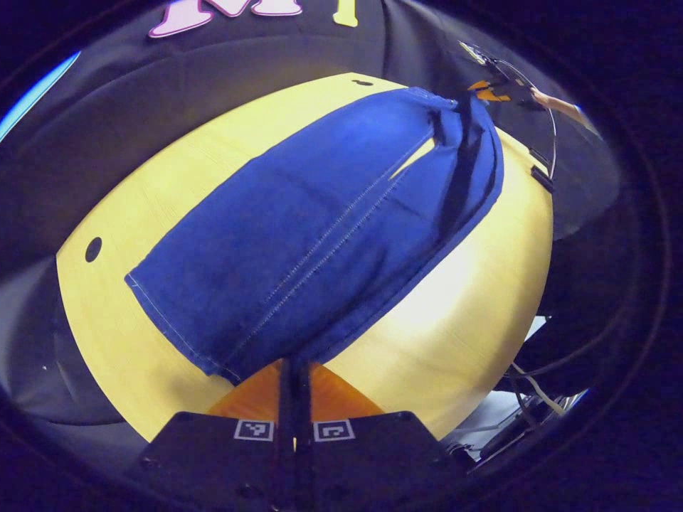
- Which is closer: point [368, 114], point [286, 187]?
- Point [286, 187]
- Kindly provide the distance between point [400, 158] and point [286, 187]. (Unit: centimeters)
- 17.6 cm
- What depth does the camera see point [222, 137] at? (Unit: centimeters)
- 31.5 cm
